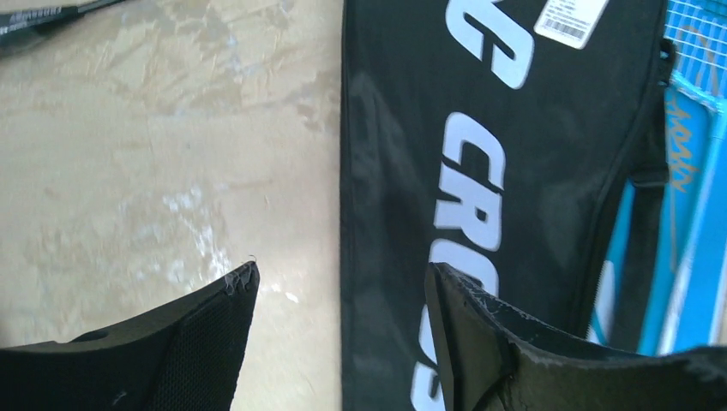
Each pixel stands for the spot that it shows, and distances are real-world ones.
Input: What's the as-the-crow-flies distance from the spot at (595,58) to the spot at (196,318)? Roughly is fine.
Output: My estimate is 291mm.
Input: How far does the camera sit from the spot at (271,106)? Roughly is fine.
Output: Roughly 281mm.
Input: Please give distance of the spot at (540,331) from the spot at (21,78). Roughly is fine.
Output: Just about 376mm.
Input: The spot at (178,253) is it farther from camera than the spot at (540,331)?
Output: Yes
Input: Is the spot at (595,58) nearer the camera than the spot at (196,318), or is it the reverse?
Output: Pretty sure it's the spot at (196,318).
